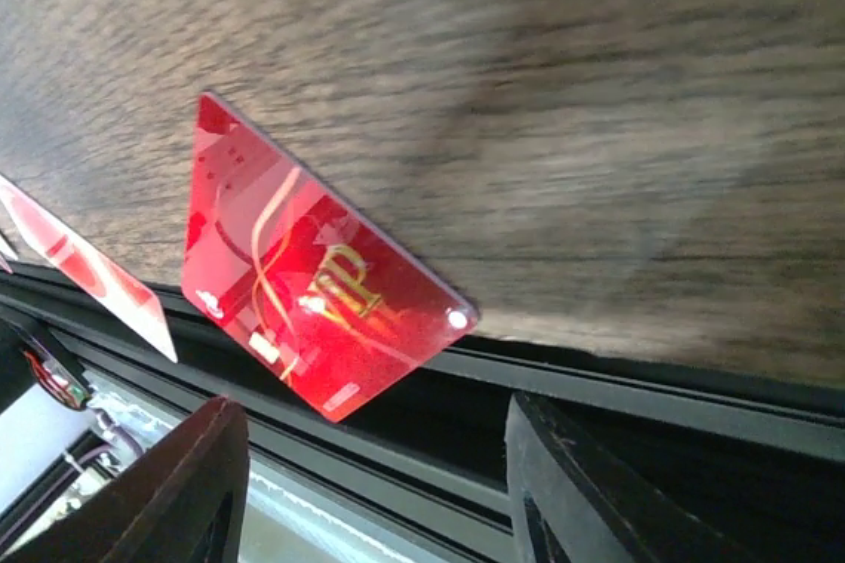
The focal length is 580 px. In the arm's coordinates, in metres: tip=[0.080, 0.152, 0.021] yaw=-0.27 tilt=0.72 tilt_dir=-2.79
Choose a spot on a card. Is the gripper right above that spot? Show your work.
Card: at (316, 292)
Spot straight below the gripper: (423, 367)
Offset right in the image ≈ -0.023 m
Offset up in the image ≈ 0.004 m
Image right, in the arm's axes = (cos(yaw), sin(yaw)) = (cos(-0.27), sin(-0.27)) = (0.964, -0.267)
Image up, in the arm's axes = (-sin(yaw), cos(yaw)) = (0.267, 0.964)
Move = offset right · image right + offset up · image up = -0.023 · (0.964, -0.267) + 0.004 · (0.267, 0.964) = (-0.021, 0.010) m
New position = tip + move = (0.080, 0.152) + (-0.021, 0.010) = (0.059, 0.162) m
Distance to move = √((-0.021)² + 0.010²) = 0.023 m
Lined up (within 0.02 m)? 0.023 ≥ 0.02, so no
